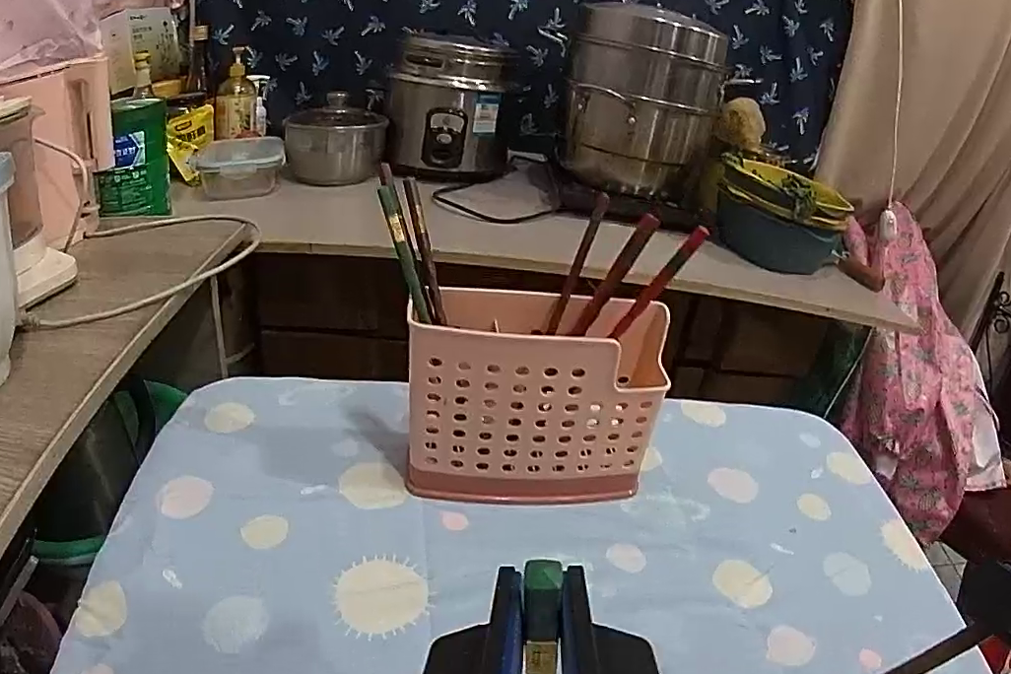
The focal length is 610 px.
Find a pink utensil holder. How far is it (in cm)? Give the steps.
Position in the image: (514, 415)
Edge pixels: (408, 394), (664, 399)
Apparent span = √((664 - 408)² + (399 - 394)²) = 256 px
True span ≈ 18.2 cm
Depth = focal length · true span / apparent span = 610 · 18.2 / 256 = 43.4 cm
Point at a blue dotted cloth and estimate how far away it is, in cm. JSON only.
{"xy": [268, 584], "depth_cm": 36.2}
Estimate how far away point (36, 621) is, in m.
0.464
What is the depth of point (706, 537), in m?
0.459
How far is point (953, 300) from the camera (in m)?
1.255
